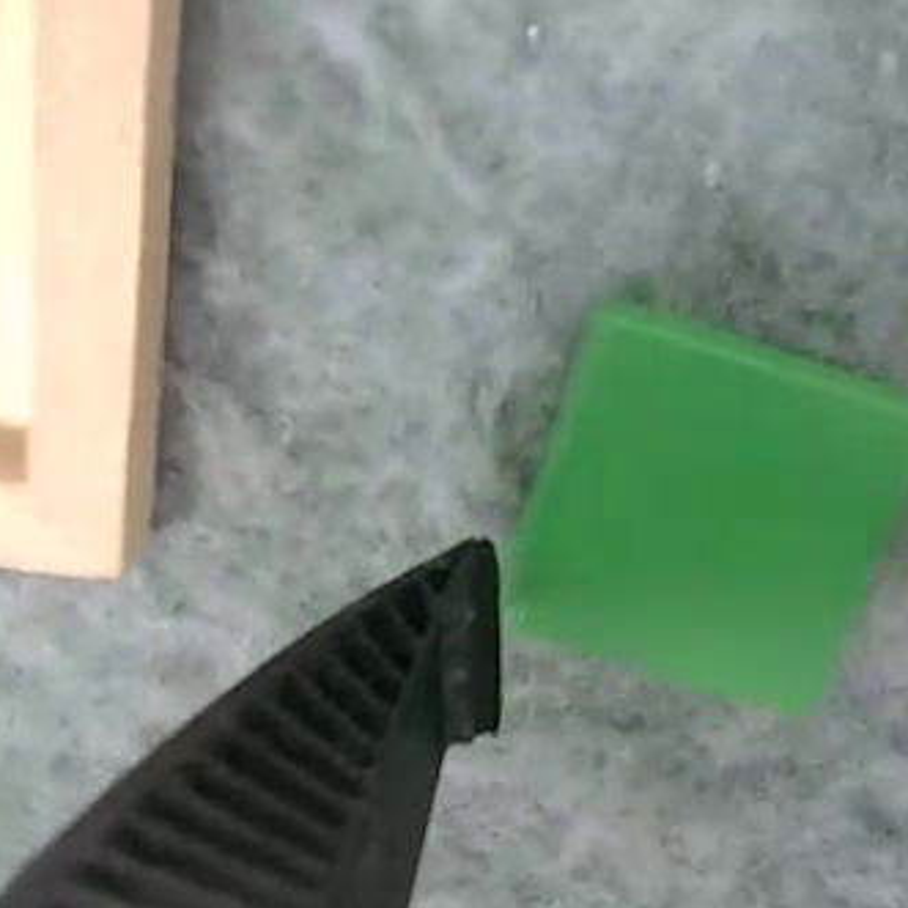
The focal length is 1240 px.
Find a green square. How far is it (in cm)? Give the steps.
Position in the image: (714, 511)
Edges: (660, 677), (770, 349)
Span in pixels = sqrt((770 - 660)^2 + (677 - 349)^2) = 346 px
Real span ≈ 3.7 cm
Depth = focal length * real span / span in pixels = 1240 * 3.7 / 346 = 13.3 cm
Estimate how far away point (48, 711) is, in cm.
13.7
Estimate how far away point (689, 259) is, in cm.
12.3
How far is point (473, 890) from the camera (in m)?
0.145
